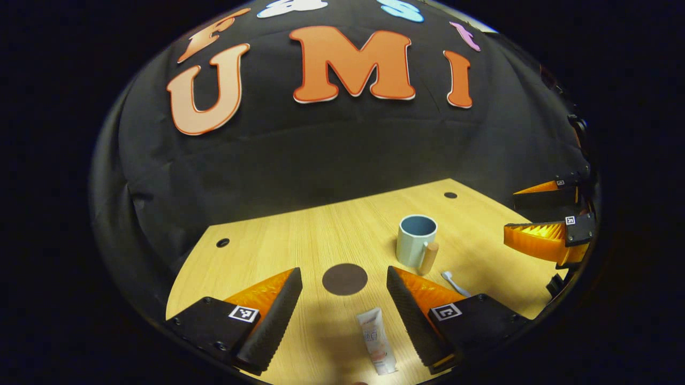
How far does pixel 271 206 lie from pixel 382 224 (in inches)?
13.16

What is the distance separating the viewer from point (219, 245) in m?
0.384

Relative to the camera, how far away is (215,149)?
1.212ft

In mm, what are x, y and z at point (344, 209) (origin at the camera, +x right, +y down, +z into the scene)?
(9, 49, 500)

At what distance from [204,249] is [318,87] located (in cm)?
60.5

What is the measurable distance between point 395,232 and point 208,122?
58.3 centimetres

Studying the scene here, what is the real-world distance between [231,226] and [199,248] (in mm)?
145

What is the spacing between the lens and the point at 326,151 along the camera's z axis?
0.448 metres

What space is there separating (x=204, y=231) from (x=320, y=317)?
1.899 feet

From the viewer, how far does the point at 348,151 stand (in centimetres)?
46.2

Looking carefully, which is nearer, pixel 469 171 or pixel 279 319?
pixel 279 319

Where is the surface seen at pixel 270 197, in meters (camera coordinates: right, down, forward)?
(-0.214, 0.006, 0.482)

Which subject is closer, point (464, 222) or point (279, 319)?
point (279, 319)

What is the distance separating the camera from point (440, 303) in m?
0.073

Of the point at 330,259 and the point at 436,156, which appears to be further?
the point at 436,156

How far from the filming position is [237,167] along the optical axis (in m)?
0.413

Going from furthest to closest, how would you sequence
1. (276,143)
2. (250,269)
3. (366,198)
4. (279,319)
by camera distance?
(366,198) → (276,143) → (250,269) → (279,319)

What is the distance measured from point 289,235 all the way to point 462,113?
2.455 feet

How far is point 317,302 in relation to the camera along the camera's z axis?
0.222 meters

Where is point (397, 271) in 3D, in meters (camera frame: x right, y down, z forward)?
(0.048, 0.075, 0.130)

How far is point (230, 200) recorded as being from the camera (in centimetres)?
46.0

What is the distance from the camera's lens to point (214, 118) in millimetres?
320

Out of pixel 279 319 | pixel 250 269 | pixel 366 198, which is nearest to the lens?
pixel 279 319
